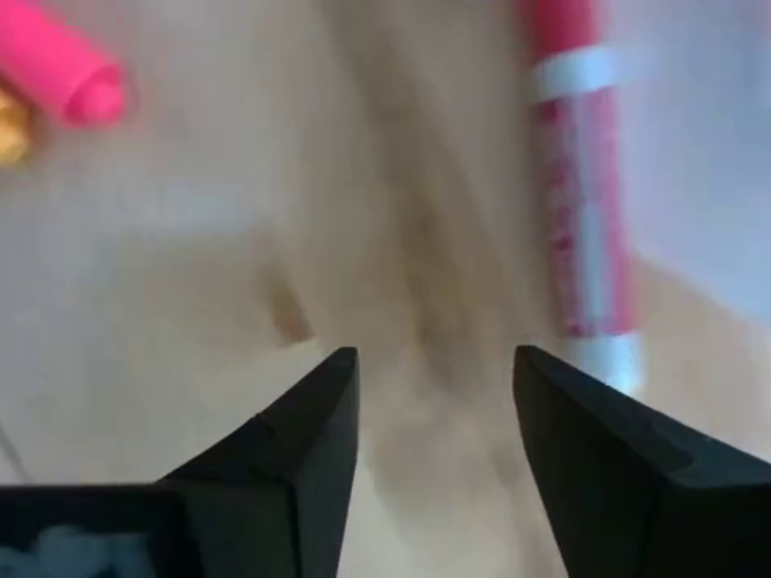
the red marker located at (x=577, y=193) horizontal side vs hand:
right
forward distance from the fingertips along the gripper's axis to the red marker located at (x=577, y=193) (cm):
4.3
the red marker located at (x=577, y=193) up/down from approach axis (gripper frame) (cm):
3.0 up
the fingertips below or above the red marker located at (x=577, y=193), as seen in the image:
below
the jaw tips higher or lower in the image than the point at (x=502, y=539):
higher
